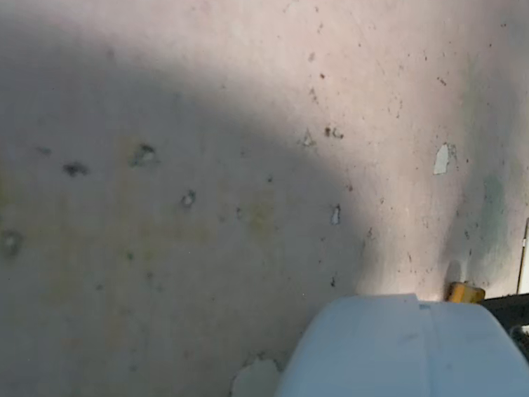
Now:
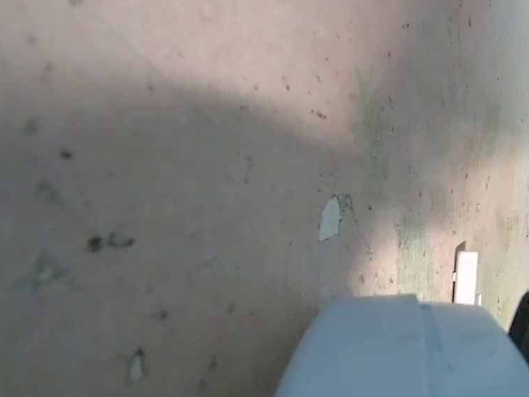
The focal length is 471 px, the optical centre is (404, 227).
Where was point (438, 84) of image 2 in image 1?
[523, 75]
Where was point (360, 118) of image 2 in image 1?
[467, 89]
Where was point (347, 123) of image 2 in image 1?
[459, 91]
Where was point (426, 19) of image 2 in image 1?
[518, 22]
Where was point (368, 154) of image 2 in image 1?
[470, 118]
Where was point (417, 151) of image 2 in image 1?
[504, 126]
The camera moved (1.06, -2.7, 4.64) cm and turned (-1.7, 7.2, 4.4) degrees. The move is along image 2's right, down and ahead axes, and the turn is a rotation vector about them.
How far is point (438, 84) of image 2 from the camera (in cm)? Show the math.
In image 1: (523, 75)
Lens distortion: small, but non-square pixels can throw off triangulation
Estimated depth ~ 19.1 cm
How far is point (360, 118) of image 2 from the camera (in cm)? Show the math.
In image 1: (467, 89)
Lens distortion: small, but non-square pixels can throw off triangulation
Estimated depth ~ 13.8 cm
